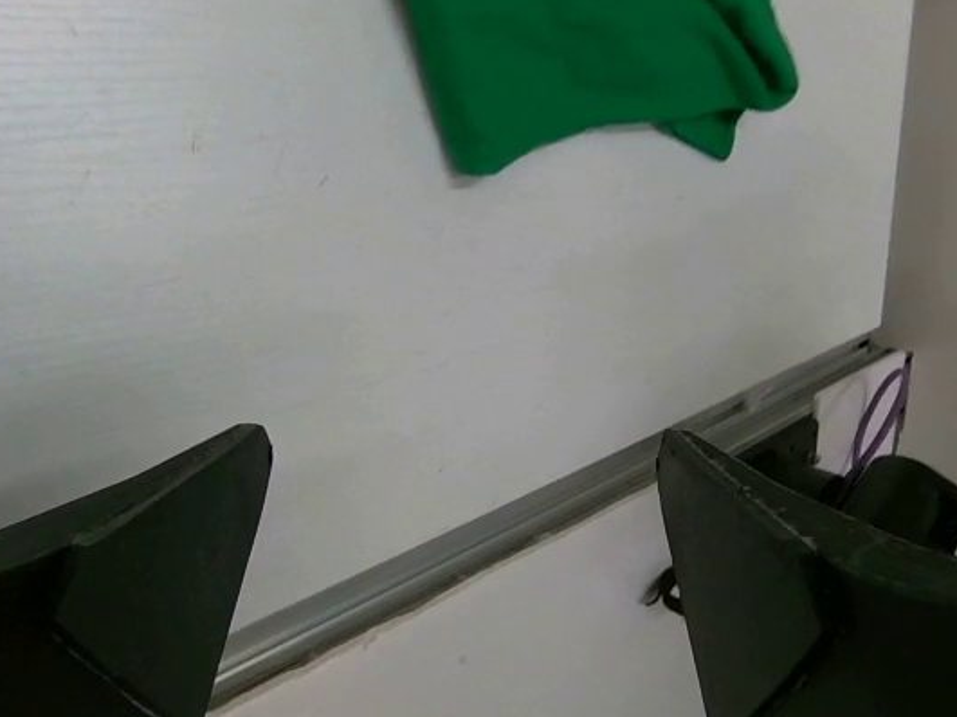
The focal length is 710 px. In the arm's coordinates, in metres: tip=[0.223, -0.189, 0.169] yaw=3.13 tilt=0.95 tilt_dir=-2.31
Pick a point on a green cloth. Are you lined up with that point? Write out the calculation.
Green cloth: at (557, 31)
Where the gripper would land if lowered vertically: (186, 335)
Error right in the picture: about 0.187 m
Error up in the picture: about 0.129 m
Picture right, in the arm's axes = (cos(yaw), sin(yaw)) = (cos(3.13), sin(3.13)) = (-1.000, 0.012)
Picture up, in the arm's axes = (-sin(yaw), cos(yaw)) = (-0.012, -1.000)
Move = error right * picture right + error up * picture up = 0.187 * (-1.000, 0.012) + 0.129 * (-0.012, -1.000) = (-0.189, -0.127) m
Target = tip + move = (0.223, -0.189) + (-0.189, -0.127) = (0.034, -0.316) m
Length of the move = sqrt((-0.189)^2 + (-0.127)^2) = 0.228 m
Lined up (within 0.02 m)? 0.228 >= 0.02, so no
